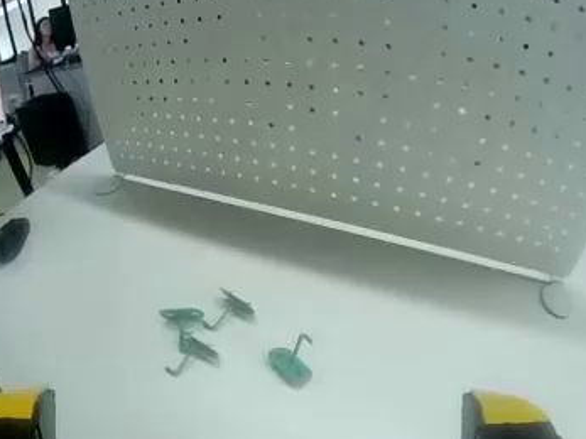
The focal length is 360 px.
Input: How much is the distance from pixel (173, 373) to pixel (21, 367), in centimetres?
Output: roughly 18.3 centimetres
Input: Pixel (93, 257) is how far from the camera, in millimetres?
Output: Estimated at 417 millimetres.
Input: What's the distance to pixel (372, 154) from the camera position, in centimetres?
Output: Roughly 37.0 centimetres.
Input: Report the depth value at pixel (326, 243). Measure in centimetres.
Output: It's roughly 42.8 centimetres from the lens.
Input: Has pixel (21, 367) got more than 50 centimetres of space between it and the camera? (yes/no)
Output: No.
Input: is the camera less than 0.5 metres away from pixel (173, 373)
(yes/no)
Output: Yes.
